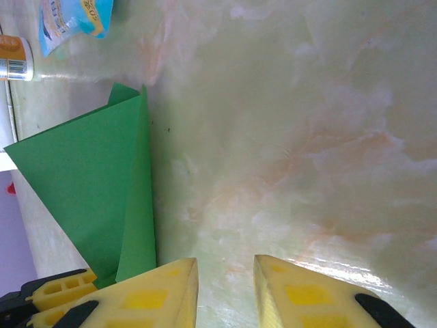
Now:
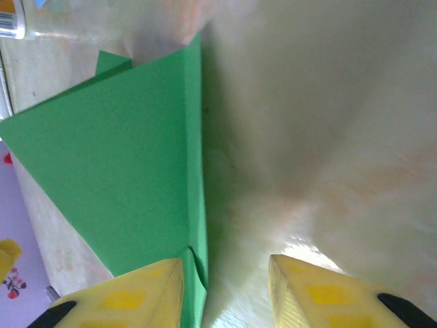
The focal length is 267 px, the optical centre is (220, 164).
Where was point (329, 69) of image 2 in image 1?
[239, 96]
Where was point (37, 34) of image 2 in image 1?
[43, 76]
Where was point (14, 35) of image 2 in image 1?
[24, 77]
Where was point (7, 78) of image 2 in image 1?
[15, 114]
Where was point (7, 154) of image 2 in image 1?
[11, 184]
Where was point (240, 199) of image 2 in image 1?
[196, 198]
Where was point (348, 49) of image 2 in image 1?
[248, 82]
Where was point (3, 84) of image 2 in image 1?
[11, 119]
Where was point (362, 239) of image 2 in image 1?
[273, 216]
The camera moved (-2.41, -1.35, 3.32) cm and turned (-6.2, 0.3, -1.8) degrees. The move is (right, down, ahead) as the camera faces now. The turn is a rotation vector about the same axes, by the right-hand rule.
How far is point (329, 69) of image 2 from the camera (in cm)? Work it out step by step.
In image 1: (239, 96)
Lens distortion: small
Without the rotation = (239, 96) rotated by (6.2, -0.3, 1.8) degrees = (241, 65)
Disparity in x = 241 - 329 = -88 px
Pixels from centre = 241 - 220 = 21 px
Depth = (focal length * move right - pixels from centre * move ahead) / disparity = (267 * (-2.41) - 21 * 3.32) / (-88) = (-643.47 - 69.72) / (-88) = -713.19 / (-88) = 8.1 cm
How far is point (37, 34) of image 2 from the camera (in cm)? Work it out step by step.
In image 1: (43, 76)
Lens distortion: small
Without the rotation = (43, 76) rotated by (6.2, -0.3, 1.8) degrees = (36, 36)
Disparity in y = 36 - 34 = 2 px, too small to triangulate
Estimated depth: about 25.2 cm
